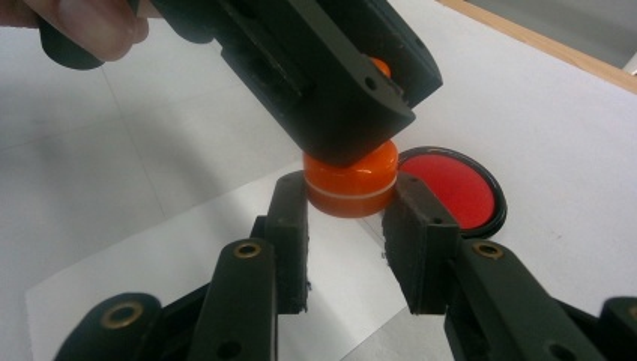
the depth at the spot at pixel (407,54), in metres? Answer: 0.080 m
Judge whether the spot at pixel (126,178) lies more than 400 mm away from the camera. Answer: no
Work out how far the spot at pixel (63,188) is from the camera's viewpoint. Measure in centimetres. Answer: 18.1 cm
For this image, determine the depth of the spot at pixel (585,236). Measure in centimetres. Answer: 18.3 cm
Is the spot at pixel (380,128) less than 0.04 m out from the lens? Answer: no
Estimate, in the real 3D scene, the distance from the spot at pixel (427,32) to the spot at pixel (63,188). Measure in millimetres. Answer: 351 mm
